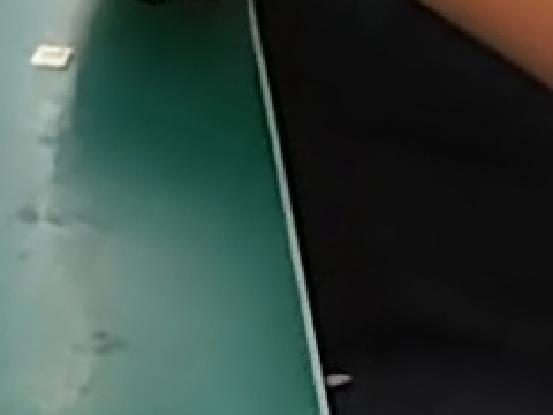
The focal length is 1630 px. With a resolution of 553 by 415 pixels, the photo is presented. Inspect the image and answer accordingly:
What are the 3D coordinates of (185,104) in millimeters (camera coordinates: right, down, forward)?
(-36, -41, 649)

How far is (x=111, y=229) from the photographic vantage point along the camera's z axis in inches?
22.48

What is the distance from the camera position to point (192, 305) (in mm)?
555

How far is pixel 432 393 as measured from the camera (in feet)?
2.297

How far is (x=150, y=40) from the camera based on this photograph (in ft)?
2.248

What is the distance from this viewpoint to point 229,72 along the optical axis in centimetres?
66.8

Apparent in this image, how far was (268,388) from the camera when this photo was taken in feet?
1.771

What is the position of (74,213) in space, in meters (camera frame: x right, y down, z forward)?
(-0.071, 0.002, 0.573)

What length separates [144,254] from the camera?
0.564 m

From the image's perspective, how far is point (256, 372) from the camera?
21.30 inches

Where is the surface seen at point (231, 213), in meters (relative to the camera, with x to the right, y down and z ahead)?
(-0.017, 0.002, 0.599)

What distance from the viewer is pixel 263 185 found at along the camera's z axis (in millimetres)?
609
